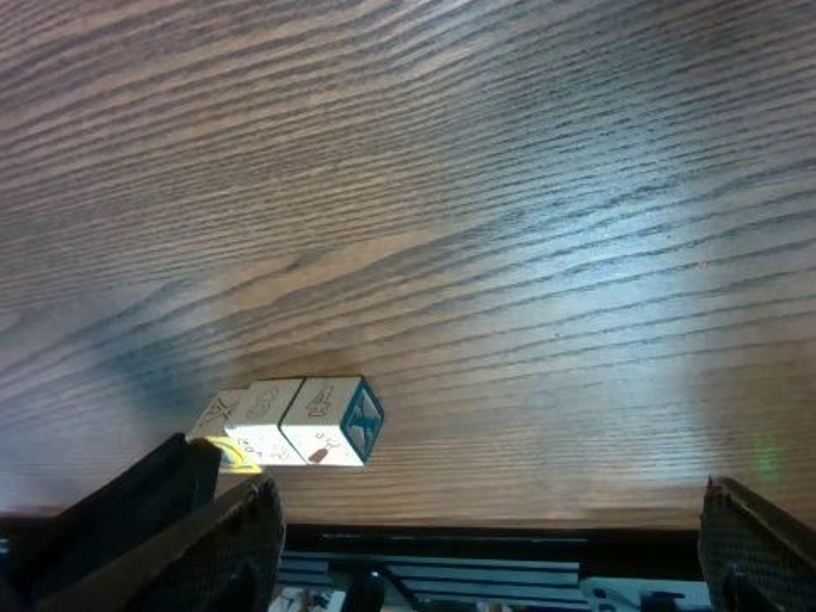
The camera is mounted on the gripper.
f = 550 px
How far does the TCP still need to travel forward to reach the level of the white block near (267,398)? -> That'd be 14.5 cm.
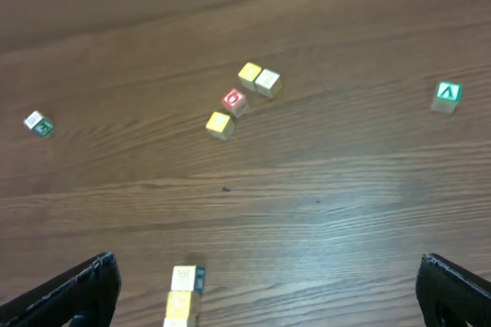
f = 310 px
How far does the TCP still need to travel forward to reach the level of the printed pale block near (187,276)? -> That'd be 22.0 cm.
